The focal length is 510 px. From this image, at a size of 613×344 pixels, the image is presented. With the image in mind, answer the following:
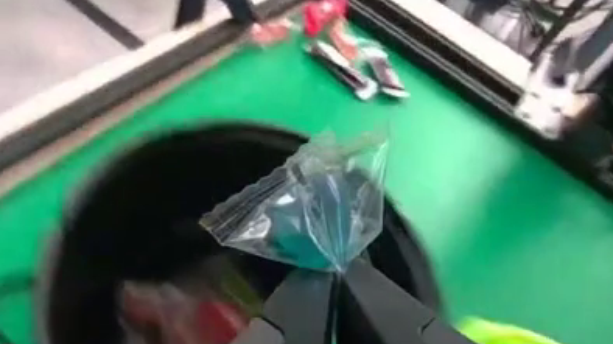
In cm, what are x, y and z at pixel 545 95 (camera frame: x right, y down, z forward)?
(29.5, -9.4, 63.6)

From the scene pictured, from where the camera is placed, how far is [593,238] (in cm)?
52.4

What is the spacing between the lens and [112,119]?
410 mm

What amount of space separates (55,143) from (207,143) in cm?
18.1

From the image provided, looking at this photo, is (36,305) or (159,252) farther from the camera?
(159,252)

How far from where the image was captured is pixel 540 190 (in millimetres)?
546

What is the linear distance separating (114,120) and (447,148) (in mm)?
331

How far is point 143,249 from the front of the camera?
29.5cm

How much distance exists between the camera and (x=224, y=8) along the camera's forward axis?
54.0 cm

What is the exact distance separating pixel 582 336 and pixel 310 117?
1.023 feet

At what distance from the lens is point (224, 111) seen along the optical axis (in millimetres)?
461

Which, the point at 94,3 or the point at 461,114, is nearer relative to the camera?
the point at 461,114

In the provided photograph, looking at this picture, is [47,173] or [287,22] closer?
[47,173]

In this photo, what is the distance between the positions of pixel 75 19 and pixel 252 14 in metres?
1.506

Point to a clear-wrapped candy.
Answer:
(310,206)

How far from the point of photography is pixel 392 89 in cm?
56.0

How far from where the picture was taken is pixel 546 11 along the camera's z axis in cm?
254.9

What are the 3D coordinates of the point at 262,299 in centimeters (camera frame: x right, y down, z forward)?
(-2.9, 8.4, 32.9)
